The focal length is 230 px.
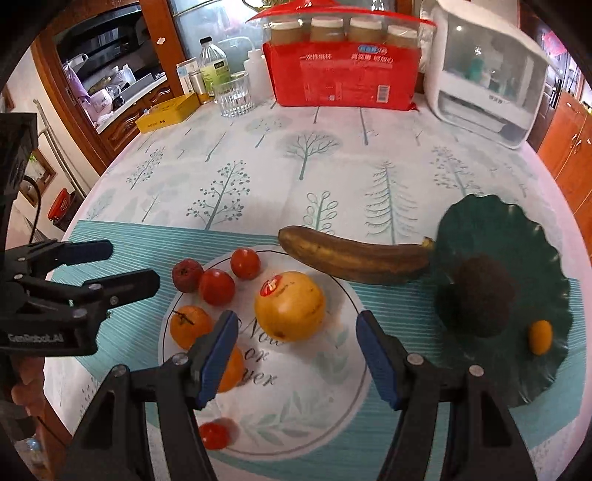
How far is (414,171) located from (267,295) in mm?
255

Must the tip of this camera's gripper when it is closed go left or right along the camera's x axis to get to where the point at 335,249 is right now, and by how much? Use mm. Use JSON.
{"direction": "right", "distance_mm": 30}

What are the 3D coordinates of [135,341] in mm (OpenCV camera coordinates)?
(-179, 96, 190)

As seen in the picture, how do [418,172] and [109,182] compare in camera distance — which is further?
[109,182]

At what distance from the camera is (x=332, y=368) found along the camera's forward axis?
0.542ft

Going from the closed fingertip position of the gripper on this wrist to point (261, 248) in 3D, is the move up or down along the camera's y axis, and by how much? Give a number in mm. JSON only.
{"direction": "up", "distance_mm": 42}

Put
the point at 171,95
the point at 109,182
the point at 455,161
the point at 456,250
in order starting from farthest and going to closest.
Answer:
the point at 171,95
the point at 109,182
the point at 455,161
the point at 456,250

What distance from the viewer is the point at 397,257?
6.74 inches

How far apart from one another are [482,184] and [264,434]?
411 millimetres

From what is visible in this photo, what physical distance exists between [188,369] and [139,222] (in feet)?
0.992

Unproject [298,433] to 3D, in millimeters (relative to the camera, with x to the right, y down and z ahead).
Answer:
(1, 143, 140)

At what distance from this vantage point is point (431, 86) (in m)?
0.298

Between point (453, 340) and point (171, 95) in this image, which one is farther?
point (171, 95)

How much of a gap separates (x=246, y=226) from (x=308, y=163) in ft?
0.406

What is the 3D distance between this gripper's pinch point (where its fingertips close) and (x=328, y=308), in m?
0.068

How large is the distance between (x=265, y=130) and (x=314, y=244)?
27.2 cm

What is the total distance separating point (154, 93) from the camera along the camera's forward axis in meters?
1.086

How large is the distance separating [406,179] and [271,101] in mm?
356

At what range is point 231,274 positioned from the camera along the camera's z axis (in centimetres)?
21.8

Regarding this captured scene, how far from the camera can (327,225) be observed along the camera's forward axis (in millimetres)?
234

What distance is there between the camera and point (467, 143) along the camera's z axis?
29.5 centimetres

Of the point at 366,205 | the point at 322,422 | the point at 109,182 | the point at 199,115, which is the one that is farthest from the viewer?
the point at 199,115

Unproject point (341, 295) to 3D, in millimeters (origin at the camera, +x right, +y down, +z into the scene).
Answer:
(40, 37, 195)

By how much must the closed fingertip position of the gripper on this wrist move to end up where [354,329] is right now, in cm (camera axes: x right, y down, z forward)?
(4.7, 2.6, 5.0)

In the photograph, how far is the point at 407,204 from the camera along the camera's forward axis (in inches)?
9.34

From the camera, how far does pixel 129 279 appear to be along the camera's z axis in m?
0.105

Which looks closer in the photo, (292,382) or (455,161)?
(292,382)
